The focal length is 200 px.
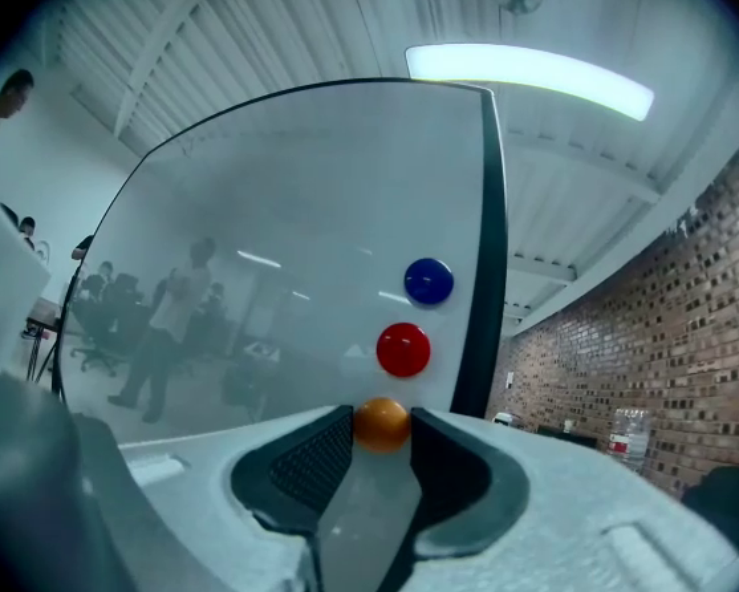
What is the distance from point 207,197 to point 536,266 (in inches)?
119.00

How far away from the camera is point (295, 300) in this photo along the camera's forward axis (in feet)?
0.421

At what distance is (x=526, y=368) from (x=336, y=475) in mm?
3402

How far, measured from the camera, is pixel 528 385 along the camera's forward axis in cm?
214.5

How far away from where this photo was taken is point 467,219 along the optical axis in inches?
5.07

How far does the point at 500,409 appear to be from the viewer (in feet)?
8.177

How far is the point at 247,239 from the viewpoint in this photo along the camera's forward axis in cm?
15.5

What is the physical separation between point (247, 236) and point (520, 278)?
318.0cm

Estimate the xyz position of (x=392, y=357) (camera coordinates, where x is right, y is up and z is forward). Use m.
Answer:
(0.012, -0.033, 0.103)

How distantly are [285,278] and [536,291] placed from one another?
3.566m

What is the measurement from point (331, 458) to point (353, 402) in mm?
34

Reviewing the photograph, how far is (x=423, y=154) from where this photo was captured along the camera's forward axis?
0.159m

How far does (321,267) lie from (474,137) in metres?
0.202

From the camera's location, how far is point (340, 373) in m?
0.109

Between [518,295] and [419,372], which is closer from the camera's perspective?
[419,372]

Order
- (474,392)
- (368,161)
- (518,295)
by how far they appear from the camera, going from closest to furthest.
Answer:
(474,392), (368,161), (518,295)

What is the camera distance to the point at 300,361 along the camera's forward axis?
0.114 metres

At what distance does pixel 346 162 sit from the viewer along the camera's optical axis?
0.551 ft

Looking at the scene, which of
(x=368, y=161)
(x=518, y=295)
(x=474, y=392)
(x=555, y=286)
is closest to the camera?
(x=474, y=392)

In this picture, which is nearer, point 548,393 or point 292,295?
point 292,295

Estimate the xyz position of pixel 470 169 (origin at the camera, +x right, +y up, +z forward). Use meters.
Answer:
(0.085, 0.111, 0.146)

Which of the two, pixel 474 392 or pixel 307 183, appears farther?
pixel 307 183

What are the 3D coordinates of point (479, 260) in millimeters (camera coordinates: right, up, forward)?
(70, 23, 116)
